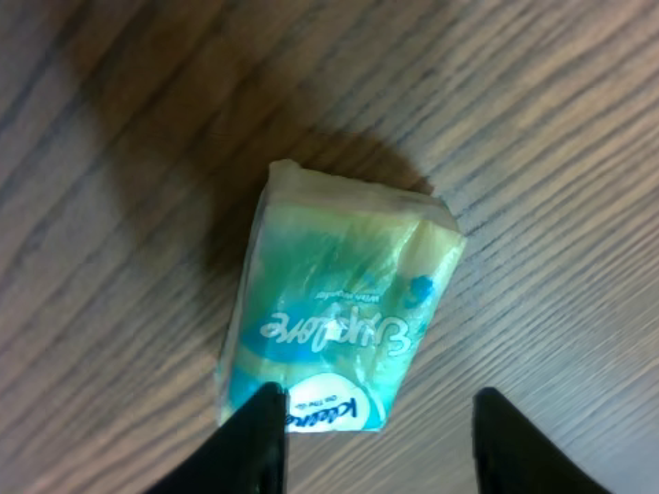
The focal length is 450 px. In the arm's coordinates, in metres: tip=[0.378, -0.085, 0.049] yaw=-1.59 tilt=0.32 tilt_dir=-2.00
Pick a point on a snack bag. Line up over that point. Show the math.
Snack bag: pixel (356, 247)
Where the gripper would land: (364, 330)
Offset right in the picture ≈ 0.000 m
Offset up in the picture ≈ 0.025 m
Picture right, in the arm's axes = (cos(yaw), sin(yaw)) = (cos(-1.59), sin(-1.59)) = (-0.019, -1.000)
Picture up, in the arm's axes = (-sin(yaw), cos(yaw)) = (1.000, -0.019)
Move = offset right · picture right + offset up · picture up = 0.000 · (-0.019, -1.000) + 0.025 · (1.000, -0.019) = (0.025, 0.000) m
New position = tip + move = (0.378, -0.085) + (0.025, 0.000) = (0.403, -0.085) m
Length of the move = √(0.025² + 0.000²) = 0.025 m
Lined up already (within 0.02 m)? 0.025 ≥ 0.02, so no
